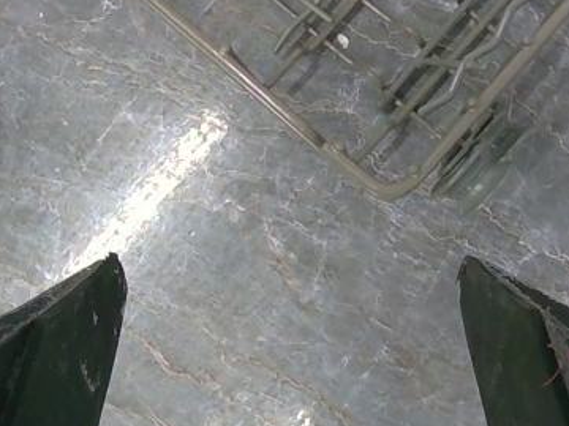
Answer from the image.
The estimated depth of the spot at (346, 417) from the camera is 31.1 centimetres.
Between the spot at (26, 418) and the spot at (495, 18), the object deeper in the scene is the spot at (495, 18).
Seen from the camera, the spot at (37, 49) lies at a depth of 34.1 centimetres.
